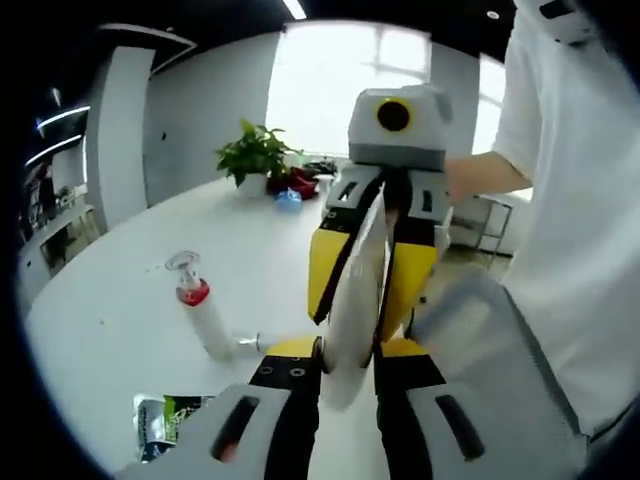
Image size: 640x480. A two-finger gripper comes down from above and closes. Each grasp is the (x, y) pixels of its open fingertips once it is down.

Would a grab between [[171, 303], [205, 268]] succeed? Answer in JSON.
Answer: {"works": true}

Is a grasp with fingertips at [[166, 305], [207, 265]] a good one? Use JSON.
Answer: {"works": true}

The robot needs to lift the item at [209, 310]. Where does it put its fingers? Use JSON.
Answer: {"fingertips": [[167, 294], [211, 277]]}

